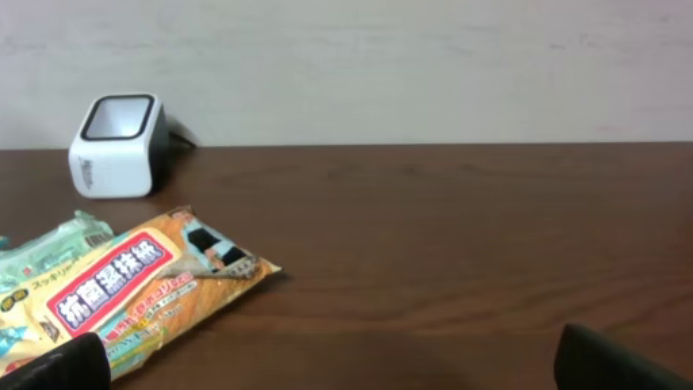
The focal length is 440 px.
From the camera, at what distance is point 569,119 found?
0.608 m

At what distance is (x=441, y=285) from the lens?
36.0cm

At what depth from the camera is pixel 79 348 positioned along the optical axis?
0.082m

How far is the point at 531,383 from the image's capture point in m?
0.278

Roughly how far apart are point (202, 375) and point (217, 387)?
0.015 metres

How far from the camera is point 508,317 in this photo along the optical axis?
1.076ft

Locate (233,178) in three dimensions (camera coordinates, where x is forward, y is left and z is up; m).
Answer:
(0.527, 0.137, 0.020)

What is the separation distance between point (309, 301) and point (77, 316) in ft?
0.532

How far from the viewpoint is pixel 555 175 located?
53.1 cm

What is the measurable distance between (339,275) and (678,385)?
309mm

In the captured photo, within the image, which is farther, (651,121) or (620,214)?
(651,121)

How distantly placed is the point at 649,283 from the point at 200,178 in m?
0.462

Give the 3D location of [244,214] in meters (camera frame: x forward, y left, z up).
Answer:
(0.455, 0.107, -0.021)

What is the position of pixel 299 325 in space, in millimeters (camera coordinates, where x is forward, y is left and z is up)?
(319, 35, -96)

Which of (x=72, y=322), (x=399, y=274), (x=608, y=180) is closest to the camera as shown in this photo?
(x=72, y=322)

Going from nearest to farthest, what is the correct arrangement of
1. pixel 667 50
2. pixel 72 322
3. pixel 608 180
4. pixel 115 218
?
pixel 72 322
pixel 115 218
pixel 608 180
pixel 667 50

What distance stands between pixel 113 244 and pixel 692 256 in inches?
18.97

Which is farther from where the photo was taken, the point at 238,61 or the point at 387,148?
the point at 387,148

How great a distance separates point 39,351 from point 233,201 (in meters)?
0.247

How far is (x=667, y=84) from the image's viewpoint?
589 millimetres

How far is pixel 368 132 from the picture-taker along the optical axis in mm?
608

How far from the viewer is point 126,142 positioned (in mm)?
465

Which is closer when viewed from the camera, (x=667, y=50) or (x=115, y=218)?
(x=115, y=218)
